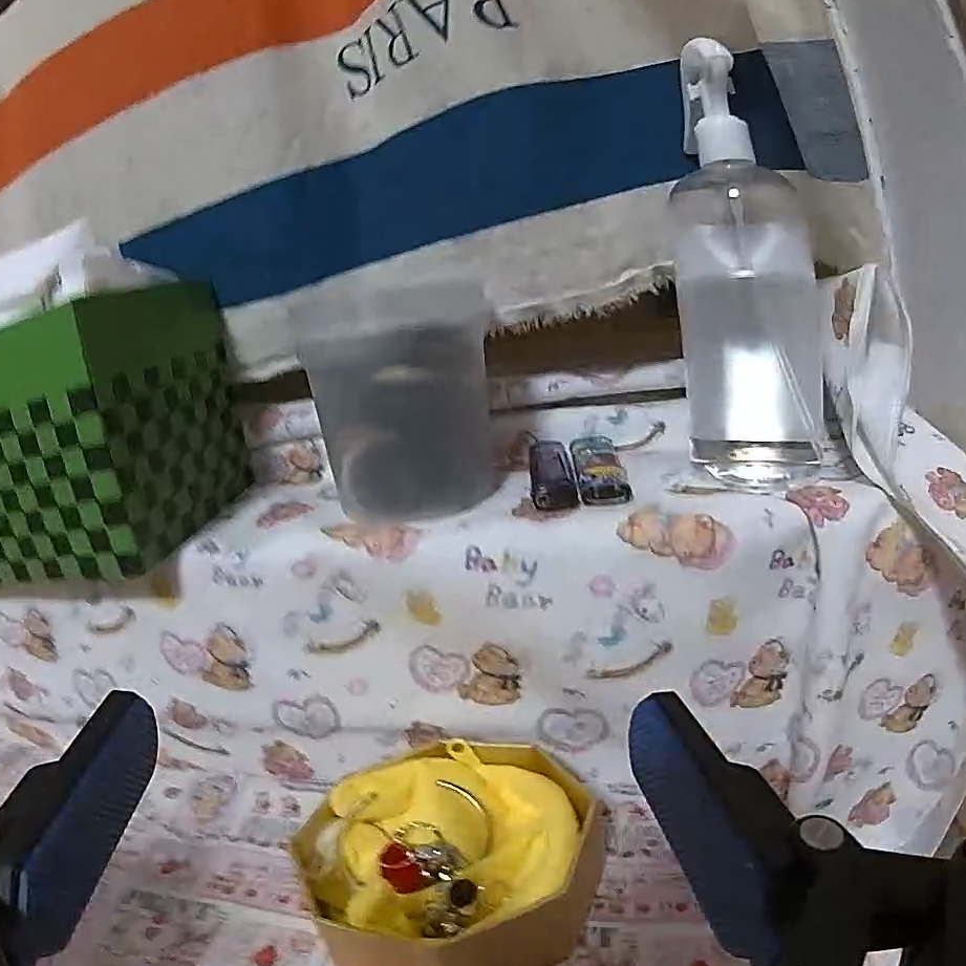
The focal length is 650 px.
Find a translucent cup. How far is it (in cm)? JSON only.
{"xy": [401, 401], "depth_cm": 27.7}
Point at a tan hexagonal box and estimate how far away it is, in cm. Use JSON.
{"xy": [458, 941], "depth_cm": 17.8}
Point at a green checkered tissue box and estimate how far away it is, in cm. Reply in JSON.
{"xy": [70, 443], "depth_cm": 26.7}
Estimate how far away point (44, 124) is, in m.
0.309
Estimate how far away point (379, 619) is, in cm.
29.4
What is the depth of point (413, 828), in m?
0.264
